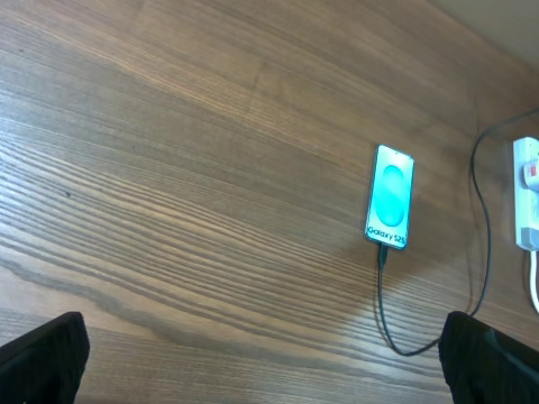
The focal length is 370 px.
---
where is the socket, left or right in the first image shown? right
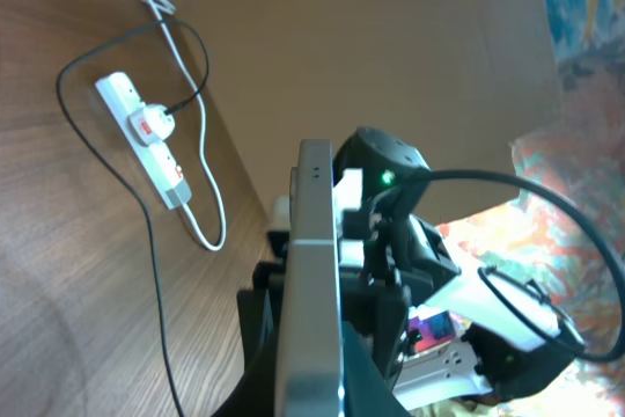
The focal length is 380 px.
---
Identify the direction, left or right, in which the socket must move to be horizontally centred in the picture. right
